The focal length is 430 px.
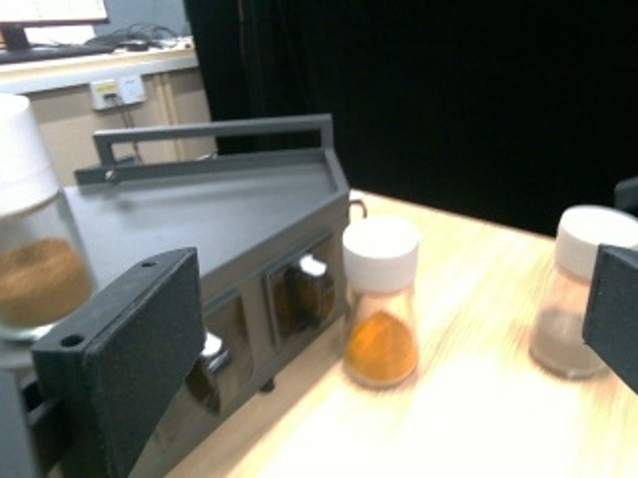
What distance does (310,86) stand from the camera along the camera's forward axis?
57.19 inches

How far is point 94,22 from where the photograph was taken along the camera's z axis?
5.976 ft

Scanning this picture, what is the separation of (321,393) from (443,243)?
31.3cm

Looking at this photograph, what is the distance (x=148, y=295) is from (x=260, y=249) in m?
0.228

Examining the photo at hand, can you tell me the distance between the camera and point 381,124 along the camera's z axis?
131.4 cm

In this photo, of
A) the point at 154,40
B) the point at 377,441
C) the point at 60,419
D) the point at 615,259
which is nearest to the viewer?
the point at 60,419

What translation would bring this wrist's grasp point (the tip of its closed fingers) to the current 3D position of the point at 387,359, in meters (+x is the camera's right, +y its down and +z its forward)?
(0.040, 0.092, 0.242)

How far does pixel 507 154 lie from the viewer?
1102 mm

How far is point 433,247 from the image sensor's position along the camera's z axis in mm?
596

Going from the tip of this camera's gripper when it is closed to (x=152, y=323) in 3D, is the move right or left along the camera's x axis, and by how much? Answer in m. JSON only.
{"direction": "left", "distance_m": 0.047}

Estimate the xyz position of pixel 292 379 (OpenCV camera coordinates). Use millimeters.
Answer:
(-24, 127, 395)

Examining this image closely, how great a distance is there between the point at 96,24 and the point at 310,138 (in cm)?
104.0

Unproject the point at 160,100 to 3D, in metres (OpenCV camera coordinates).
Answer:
(-0.591, -0.520, 1.662)

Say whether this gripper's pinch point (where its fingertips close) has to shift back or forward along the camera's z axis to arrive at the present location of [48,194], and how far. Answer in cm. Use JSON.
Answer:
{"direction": "forward", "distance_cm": 11.2}

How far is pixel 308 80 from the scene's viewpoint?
145.2cm

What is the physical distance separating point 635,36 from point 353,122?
760 millimetres

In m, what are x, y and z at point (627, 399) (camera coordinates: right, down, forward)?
(0.262, 0.137, 0.349)

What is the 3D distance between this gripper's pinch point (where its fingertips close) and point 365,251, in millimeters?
203

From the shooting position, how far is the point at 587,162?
0.982 m

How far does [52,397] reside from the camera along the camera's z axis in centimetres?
6.4

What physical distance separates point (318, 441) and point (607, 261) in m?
0.299

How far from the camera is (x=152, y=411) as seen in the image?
7.8cm

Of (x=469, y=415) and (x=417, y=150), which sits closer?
(x=469, y=415)

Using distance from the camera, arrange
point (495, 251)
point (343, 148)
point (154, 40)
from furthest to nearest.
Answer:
point (154, 40), point (343, 148), point (495, 251)

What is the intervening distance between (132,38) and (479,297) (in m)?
1.895
